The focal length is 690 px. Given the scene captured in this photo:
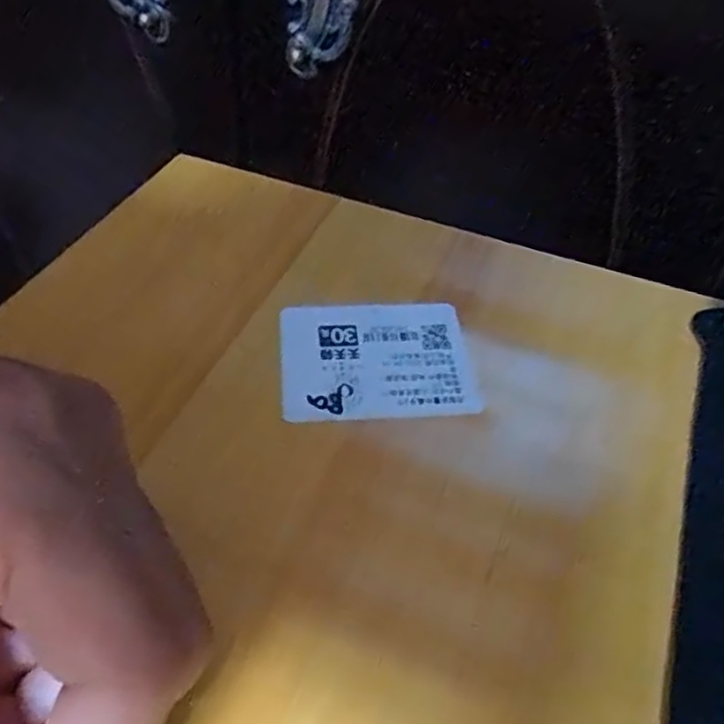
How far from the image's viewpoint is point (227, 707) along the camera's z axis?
146 mm

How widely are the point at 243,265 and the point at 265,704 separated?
0.491 feet

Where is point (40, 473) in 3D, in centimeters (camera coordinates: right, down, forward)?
(-4.9, 1.7, 10.6)

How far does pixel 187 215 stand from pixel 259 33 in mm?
175

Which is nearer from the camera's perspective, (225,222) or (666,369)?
(225,222)

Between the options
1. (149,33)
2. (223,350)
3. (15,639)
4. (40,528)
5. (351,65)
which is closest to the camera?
(40,528)

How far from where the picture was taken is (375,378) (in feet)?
0.702

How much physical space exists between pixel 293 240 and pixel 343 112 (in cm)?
17.0

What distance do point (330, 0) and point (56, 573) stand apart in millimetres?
334

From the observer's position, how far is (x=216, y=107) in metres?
0.434

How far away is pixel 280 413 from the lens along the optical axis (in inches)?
7.88

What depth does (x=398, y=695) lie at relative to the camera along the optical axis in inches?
5.95

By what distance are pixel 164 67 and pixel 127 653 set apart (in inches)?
16.05

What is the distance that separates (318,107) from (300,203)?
154 millimetres

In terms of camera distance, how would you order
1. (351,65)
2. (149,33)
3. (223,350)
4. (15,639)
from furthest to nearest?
(149,33) > (351,65) > (223,350) > (15,639)

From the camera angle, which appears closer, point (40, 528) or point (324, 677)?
point (40, 528)

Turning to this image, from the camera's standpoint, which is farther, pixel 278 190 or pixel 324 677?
pixel 278 190

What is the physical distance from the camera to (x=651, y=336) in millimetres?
427

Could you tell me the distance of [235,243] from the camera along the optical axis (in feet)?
0.847

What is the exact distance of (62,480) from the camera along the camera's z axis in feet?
0.354

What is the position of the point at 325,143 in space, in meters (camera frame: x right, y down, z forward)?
(-0.022, -0.133, 0.423)

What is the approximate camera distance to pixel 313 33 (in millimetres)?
376

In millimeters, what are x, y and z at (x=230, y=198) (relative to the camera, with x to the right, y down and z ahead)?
(-53, -65, 277)
